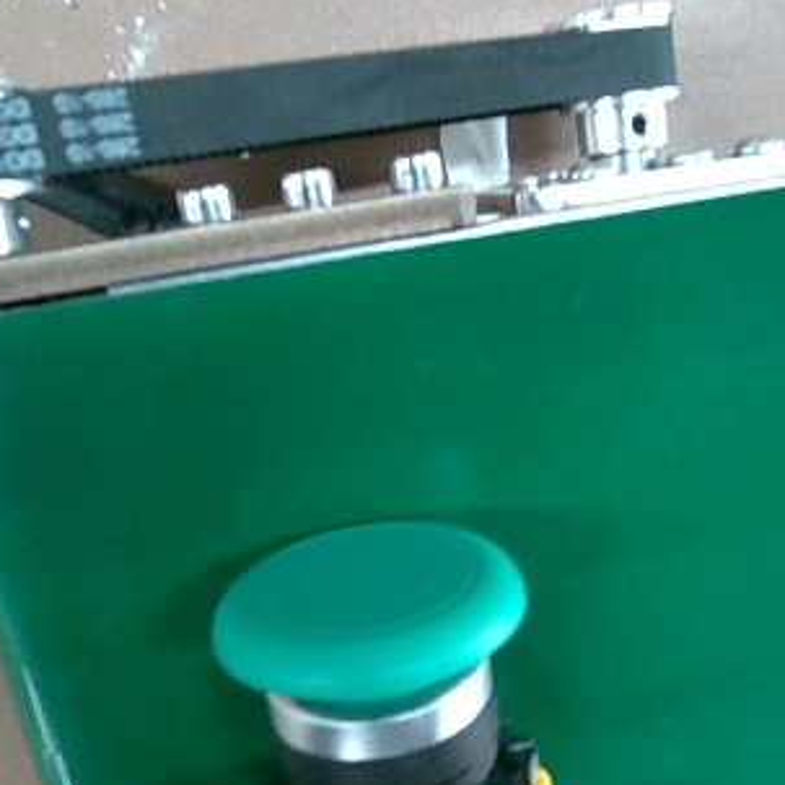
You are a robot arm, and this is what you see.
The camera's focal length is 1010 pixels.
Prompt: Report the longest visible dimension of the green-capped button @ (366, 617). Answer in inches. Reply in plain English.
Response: From one end to the other, the green-capped button @ (366, 617) is roughly 1.6 in.

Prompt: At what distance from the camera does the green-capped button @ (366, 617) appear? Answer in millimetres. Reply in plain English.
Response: Relative to the camera, the green-capped button @ (366, 617) sits at a depth of 130 mm.

